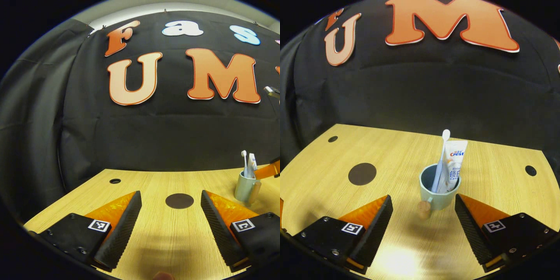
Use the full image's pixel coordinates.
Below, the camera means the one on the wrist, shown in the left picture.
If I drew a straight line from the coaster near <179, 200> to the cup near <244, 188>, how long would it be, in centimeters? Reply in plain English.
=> The actual distance between the coaster near <179, 200> and the cup near <244, 188> is close to 23.7 centimeters.
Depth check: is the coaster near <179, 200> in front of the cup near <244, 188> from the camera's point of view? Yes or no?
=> No.
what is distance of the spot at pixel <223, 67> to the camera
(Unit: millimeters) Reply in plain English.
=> The range from the camera to the spot at pixel <223, 67> is 410 millimeters.
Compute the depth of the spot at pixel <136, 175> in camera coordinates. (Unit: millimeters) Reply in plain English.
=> The spot at pixel <136, 175> lies at roughly 633 millimeters from the camera.
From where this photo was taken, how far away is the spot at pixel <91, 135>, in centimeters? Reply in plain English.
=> The camera is separated from the spot at pixel <91, 135> by 70.3 centimeters.
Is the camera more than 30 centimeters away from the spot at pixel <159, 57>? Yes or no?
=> Yes.
